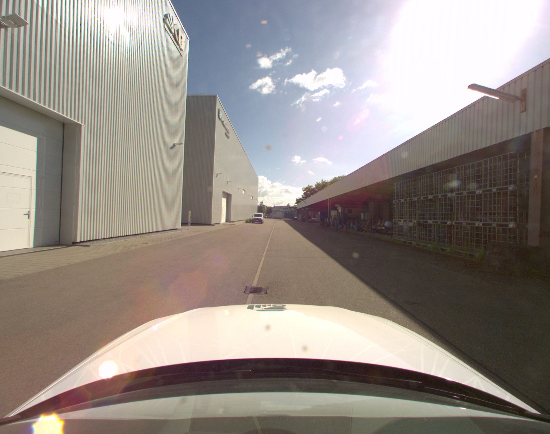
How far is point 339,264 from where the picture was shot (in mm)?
7379

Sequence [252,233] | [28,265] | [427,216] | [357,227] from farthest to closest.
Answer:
[357,227] → [252,233] → [427,216] → [28,265]

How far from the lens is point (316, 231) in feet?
76.3

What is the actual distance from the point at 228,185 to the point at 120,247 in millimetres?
26151

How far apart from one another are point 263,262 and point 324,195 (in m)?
29.6

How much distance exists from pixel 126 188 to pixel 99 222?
2.26 metres

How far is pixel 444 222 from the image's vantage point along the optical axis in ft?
36.3

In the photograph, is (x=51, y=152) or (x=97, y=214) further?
(x=97, y=214)

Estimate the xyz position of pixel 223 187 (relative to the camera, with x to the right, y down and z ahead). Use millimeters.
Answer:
(-6935, -3813, 30807)

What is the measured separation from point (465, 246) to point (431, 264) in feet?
8.66

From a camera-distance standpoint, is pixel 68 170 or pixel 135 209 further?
pixel 135 209

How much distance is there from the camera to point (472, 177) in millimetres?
10110

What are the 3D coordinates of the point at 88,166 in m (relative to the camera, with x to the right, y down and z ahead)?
(-7.13, -1.90, 8.69)

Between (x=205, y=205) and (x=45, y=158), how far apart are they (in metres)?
18.5

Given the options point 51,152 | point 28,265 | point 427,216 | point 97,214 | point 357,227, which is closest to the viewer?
point 28,265

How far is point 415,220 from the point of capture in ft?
41.4

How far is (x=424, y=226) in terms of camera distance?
13793 mm

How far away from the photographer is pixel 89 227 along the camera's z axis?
8786 mm

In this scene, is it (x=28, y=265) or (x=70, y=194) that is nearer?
(x=28, y=265)

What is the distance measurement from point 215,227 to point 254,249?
541 inches

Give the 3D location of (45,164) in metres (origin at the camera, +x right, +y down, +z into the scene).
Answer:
(-7.77, -1.75, 7.61)

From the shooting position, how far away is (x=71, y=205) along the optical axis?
325 inches

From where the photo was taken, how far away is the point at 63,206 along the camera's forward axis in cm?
825
